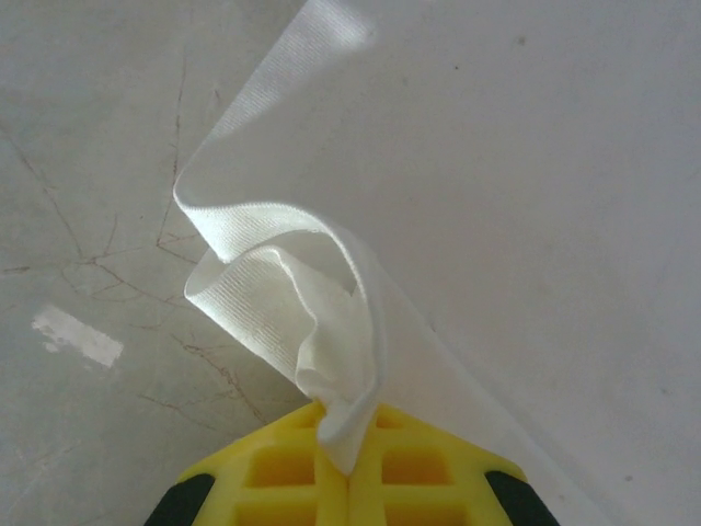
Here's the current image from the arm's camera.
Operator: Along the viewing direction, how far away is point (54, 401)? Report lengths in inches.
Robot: approx. 3.6 inches
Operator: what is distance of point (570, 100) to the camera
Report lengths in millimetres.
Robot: approx. 111 millimetres
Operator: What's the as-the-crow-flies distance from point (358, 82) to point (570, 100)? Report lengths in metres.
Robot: approx. 0.057 metres
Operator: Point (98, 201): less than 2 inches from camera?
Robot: no
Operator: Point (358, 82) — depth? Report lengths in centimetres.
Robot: approx. 9.7 centimetres
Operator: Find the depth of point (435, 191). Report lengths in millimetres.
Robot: approx. 106 millimetres
